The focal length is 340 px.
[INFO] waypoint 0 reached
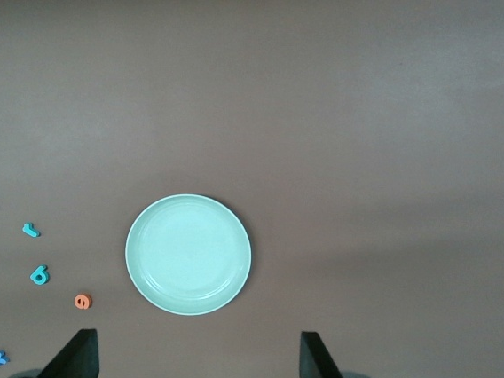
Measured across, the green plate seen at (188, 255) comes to 19.9 cm.
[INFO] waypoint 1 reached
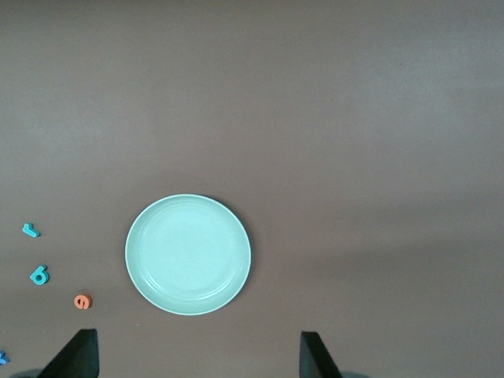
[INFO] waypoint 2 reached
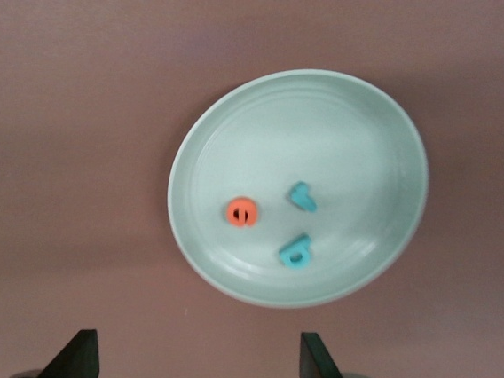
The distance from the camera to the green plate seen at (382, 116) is 24.3 cm.
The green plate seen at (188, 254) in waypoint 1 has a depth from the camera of 56.1 cm.
